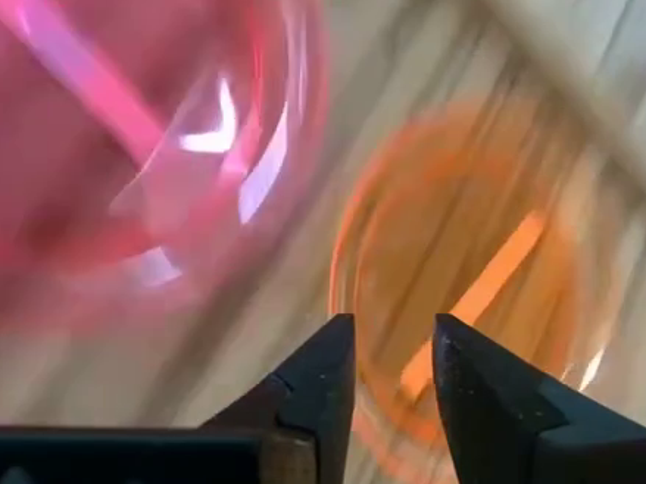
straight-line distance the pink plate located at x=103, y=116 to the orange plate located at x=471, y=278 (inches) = 6.2
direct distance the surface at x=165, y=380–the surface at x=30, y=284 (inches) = 1.9
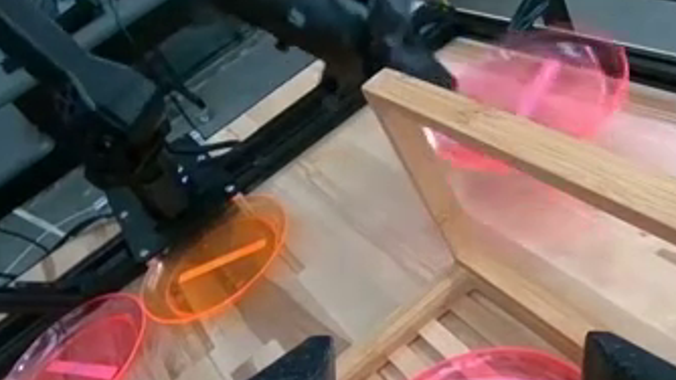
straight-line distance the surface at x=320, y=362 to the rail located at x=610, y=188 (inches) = 6.6
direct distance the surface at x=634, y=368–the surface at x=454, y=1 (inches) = 126.5
